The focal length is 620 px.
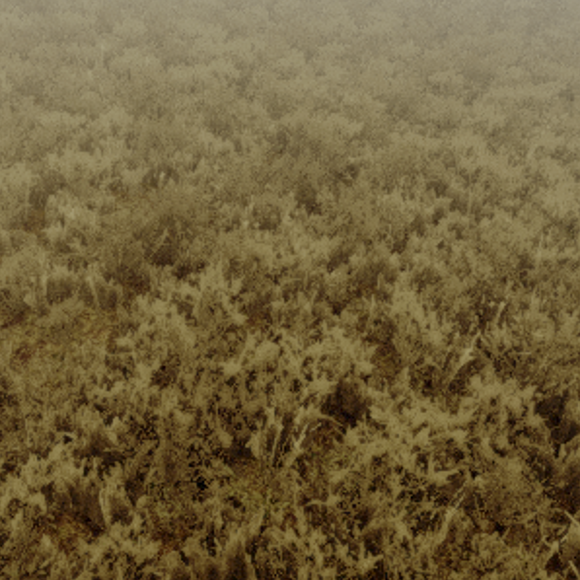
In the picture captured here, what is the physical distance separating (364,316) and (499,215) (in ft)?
6.75

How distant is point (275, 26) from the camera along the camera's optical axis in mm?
11612

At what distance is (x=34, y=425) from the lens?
3.61 meters

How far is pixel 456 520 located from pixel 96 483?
2.06 meters

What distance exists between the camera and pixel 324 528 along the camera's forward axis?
3.91 metres

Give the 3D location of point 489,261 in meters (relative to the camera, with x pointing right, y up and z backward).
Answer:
(1.70, 0.30, -5.58)

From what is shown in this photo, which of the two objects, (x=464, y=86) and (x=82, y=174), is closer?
(x=82, y=174)

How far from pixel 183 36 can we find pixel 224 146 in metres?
4.56

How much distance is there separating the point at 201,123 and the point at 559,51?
345 inches

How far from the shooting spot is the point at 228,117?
763 cm

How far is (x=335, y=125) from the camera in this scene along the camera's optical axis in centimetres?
744

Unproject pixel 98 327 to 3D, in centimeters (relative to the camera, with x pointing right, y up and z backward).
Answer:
(-151, -26, -490)

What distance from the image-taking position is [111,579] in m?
3.51

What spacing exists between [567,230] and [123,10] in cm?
899

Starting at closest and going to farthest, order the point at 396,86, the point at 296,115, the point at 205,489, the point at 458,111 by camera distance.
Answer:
1. the point at 205,489
2. the point at 296,115
3. the point at 458,111
4. the point at 396,86

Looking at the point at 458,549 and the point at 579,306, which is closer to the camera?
the point at 458,549

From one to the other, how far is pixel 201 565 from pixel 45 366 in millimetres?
1799

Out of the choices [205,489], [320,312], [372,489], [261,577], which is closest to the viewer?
[261,577]

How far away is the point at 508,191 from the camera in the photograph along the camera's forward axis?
7.05 m

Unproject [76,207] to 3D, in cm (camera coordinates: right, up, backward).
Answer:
(-195, 77, -549)

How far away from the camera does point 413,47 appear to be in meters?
11.0

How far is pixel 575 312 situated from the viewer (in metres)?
5.35

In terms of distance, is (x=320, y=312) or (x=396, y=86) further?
(x=396, y=86)
